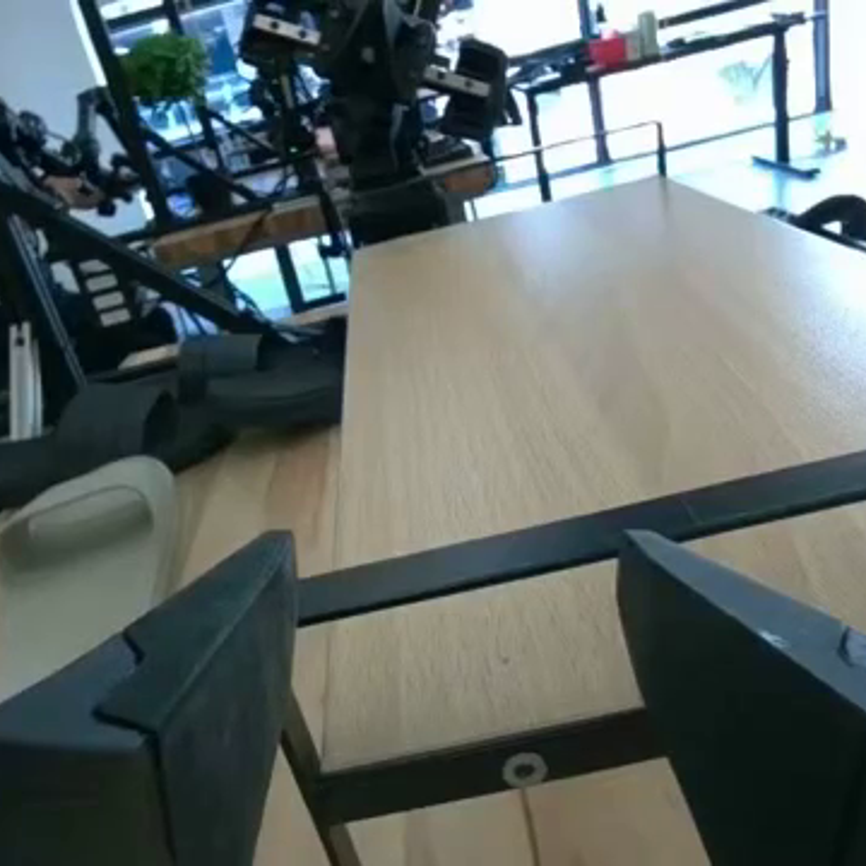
(1) How far away along the pointing direction is the top board at column 672, row 362 from the gripper fingertips?
Solution: About 147 mm.
(2) Could you work out how far sideways the hand needs to shift to line up with the top board at column 672, row 362?
Solution: Roughly 75 mm to the right.
